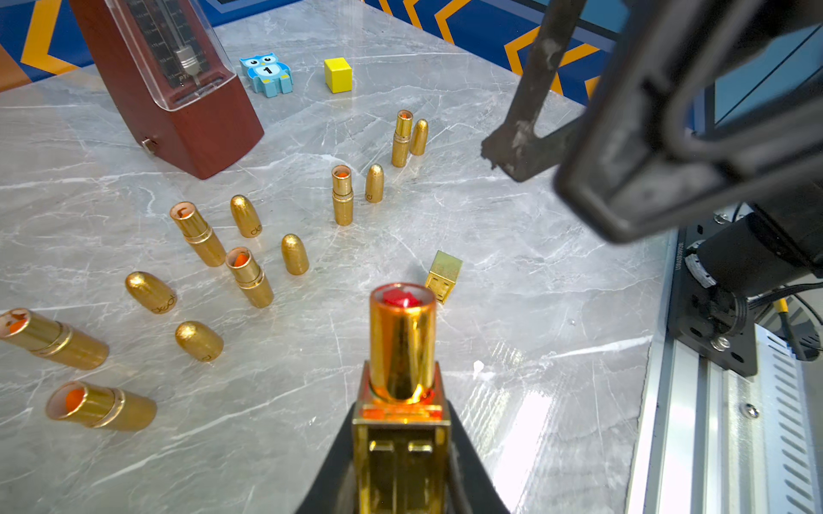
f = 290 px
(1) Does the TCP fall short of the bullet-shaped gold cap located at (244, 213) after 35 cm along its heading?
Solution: no
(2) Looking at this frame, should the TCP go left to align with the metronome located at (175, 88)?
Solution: yes
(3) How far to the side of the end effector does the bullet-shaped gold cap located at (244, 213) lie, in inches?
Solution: Around 5.3 in to the left.
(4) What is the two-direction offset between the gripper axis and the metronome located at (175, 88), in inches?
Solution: Move 7.7 in to the left and 3.7 in up.
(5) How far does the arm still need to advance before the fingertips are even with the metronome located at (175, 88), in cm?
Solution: Around 22.0 cm to go.
